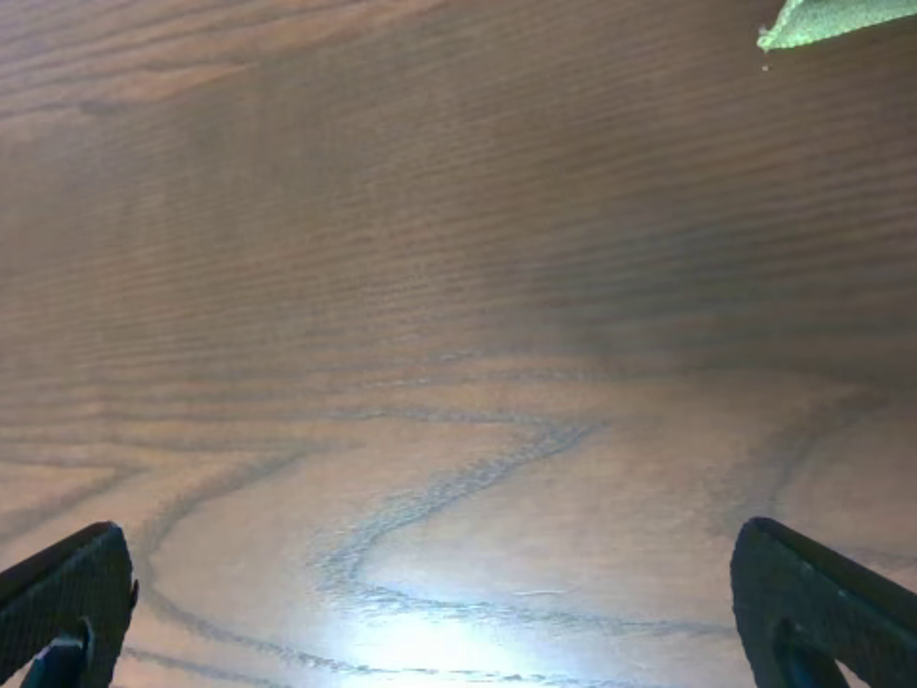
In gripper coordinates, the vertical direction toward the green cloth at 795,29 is up.
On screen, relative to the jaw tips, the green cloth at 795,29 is higher.
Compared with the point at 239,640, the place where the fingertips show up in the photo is higher.
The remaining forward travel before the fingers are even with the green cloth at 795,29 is 154 mm.
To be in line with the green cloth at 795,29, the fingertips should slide 121 mm to the right.
